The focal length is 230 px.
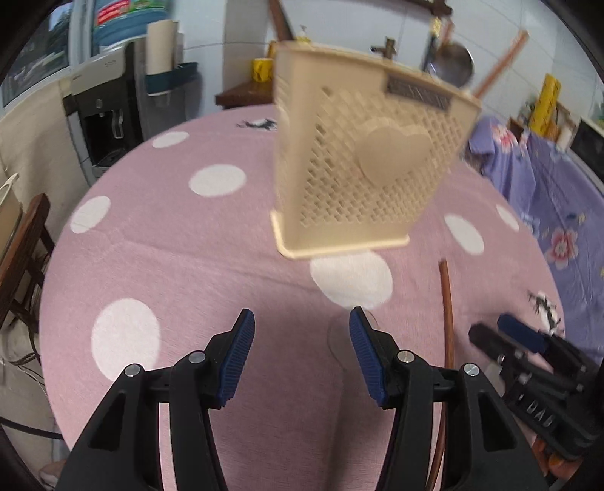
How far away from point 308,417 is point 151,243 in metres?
0.195

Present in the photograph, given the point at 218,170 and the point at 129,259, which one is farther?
the point at 218,170

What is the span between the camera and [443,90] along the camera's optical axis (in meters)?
0.091

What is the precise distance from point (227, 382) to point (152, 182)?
0.277 metres

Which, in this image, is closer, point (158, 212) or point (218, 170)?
point (158, 212)

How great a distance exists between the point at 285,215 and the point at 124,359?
16.2 cm

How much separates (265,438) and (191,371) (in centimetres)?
8.1

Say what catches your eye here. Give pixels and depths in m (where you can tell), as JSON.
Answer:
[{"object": "water dispenser", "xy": [102, 113]}, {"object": "pink dotted tablecloth", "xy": [181, 257], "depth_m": 0.180}, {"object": "wooden chair", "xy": [23, 242]}, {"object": "cream perforated utensil holder", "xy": [362, 159], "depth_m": 0.128}]

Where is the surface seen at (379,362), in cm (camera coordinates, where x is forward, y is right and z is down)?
(7.4, 2.8, 3.9)

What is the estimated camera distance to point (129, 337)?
0.128 metres

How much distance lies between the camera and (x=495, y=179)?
1.700 ft

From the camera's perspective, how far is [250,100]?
1.893 feet

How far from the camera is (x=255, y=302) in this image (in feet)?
0.537

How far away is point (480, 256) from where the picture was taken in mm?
225

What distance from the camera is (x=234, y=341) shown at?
90 millimetres

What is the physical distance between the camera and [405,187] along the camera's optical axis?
6.13 inches

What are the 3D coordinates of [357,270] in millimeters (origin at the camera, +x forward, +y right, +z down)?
(192, 46, 14)

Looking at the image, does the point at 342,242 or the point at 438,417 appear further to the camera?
the point at 342,242
